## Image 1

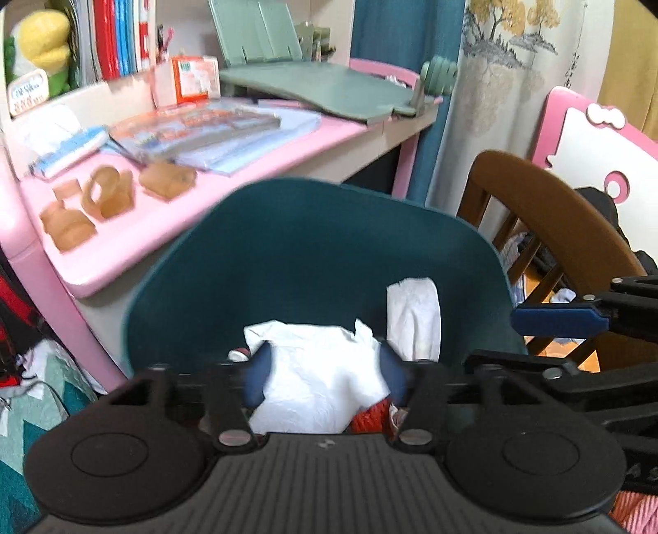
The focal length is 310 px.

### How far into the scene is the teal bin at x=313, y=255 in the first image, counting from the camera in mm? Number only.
299

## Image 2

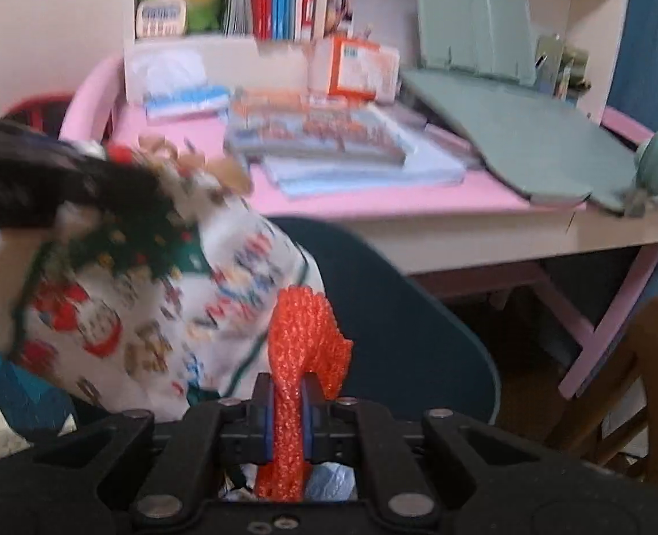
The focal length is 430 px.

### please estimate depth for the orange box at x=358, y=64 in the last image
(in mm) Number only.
584

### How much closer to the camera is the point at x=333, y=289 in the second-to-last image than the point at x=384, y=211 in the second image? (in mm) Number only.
55

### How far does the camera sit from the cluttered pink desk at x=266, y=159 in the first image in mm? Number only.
296

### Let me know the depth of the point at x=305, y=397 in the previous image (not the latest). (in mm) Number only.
181

